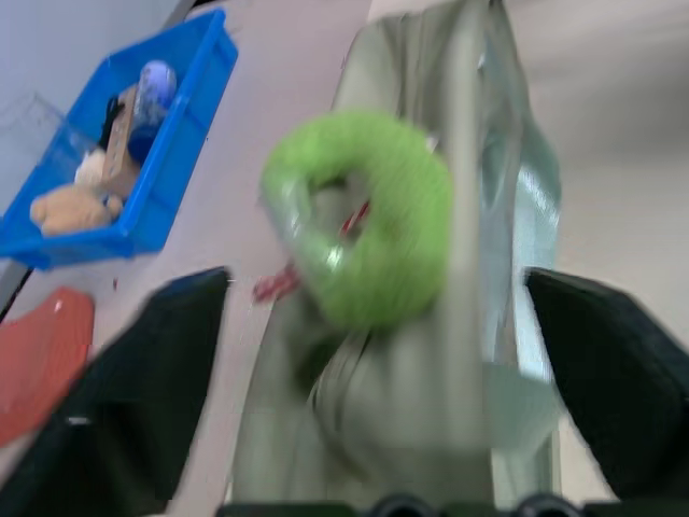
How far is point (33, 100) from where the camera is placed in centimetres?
47.9

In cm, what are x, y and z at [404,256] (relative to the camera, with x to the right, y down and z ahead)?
(1.5, -0.1, 10.3)

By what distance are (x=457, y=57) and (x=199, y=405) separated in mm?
143

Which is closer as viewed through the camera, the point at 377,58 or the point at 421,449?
the point at 421,449

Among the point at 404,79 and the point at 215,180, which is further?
the point at 215,180

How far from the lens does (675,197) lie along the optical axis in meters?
0.25

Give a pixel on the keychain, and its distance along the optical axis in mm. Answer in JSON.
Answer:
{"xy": [366, 215], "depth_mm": 113}

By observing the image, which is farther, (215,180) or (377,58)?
(215,180)

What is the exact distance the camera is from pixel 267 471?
118 millimetres

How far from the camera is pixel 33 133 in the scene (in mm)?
480

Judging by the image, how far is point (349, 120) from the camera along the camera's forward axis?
0.12 m

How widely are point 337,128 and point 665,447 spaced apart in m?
0.10

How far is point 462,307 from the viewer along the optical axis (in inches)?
4.05

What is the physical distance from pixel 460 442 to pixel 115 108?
64.4 centimetres

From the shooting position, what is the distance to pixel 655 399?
63 mm

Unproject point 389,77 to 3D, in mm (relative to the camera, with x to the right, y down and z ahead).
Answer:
(20, -80, 182)

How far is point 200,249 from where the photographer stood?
16.36 inches

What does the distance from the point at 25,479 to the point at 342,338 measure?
0.252 feet
